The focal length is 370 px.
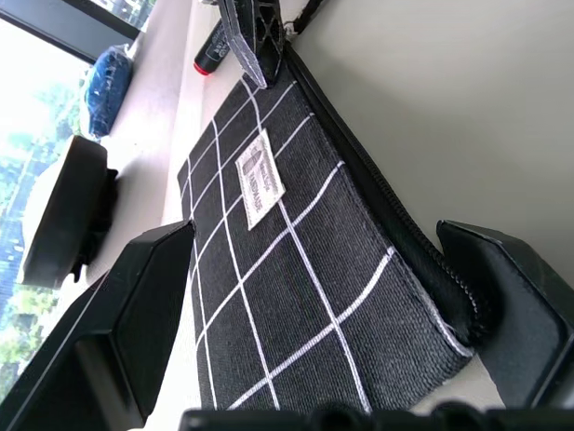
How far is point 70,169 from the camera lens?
40.6 cm

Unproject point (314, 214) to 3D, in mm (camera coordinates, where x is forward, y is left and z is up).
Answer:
(137, -10, 0)

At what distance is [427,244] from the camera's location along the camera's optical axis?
3.96 inches

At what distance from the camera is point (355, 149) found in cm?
13.7

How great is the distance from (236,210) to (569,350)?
0.473 feet

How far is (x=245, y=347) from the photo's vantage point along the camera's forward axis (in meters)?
0.14

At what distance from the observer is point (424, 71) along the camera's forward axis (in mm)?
131

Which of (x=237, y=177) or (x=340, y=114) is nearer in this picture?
(x=340, y=114)

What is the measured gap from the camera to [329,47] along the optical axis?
7.01 inches

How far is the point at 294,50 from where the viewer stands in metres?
0.20

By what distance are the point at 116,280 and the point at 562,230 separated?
3.75 inches

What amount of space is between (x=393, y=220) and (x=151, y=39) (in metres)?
0.66

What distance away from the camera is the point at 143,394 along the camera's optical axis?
69 mm

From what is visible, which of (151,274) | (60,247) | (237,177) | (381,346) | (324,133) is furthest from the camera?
(60,247)

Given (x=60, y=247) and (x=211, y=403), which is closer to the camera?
(x=211, y=403)

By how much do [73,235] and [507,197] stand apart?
428mm

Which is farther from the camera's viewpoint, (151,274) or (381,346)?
(381,346)

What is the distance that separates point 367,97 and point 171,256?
0.339 ft

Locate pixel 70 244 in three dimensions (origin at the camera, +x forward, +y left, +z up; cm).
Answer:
(40.5, 24.1, -3.2)

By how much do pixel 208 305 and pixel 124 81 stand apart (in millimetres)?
610

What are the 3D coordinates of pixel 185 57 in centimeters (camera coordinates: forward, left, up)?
(40.9, 11.3, 17.7)

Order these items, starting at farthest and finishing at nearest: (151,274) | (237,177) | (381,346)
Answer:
(237,177) → (381,346) → (151,274)

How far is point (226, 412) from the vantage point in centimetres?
4.6
